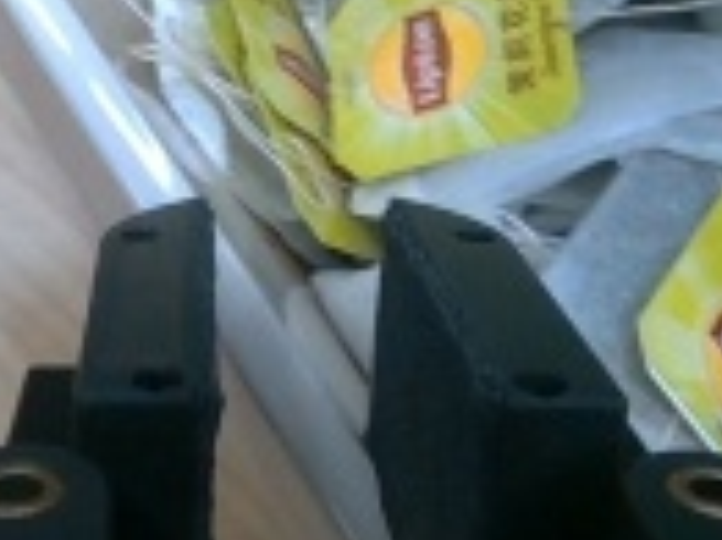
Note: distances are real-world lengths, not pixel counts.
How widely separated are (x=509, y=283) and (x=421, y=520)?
1.9 cm

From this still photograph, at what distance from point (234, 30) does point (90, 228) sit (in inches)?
1.70

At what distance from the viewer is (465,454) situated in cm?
8.0

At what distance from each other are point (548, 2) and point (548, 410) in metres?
0.09

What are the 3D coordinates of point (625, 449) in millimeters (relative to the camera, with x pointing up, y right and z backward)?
(-11, 16, -78)

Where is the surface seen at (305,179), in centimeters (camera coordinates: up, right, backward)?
(1.1, -0.7, -14.9)

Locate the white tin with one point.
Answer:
(112, 8)

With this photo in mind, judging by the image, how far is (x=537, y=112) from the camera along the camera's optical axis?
5.82 inches

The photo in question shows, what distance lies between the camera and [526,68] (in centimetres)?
14.8

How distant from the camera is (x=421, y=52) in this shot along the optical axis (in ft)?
0.48

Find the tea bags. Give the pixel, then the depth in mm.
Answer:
(664,112), 157 mm

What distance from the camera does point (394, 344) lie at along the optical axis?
9.7cm

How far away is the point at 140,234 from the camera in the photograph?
0.10m

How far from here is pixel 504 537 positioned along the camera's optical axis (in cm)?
7.9

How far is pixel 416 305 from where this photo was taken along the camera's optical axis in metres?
0.09
